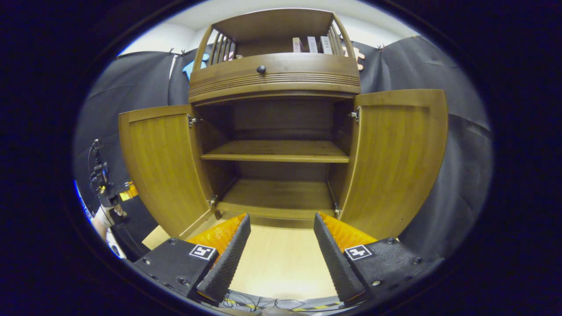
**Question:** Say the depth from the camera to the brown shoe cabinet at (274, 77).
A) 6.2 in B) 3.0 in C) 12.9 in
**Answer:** C

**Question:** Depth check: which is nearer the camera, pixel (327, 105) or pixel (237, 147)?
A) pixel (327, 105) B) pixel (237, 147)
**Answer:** B

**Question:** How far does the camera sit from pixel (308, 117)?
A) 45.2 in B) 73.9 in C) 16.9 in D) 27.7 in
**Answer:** D

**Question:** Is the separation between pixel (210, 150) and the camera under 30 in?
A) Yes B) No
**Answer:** A

